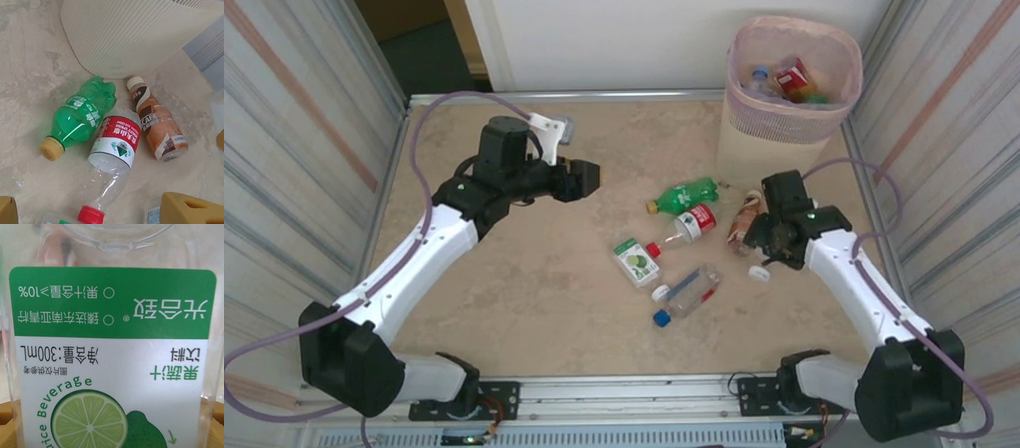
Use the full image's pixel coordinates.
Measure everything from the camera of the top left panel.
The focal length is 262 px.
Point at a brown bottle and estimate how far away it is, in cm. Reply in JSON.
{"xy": [159, 128], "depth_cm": 42.4}
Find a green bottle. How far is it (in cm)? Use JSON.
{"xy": [77, 115], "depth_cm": 36.1}
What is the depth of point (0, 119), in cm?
37.2
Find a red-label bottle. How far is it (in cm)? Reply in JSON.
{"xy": [115, 142], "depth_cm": 36.2}
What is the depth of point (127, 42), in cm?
41.5
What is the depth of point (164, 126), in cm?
42.5
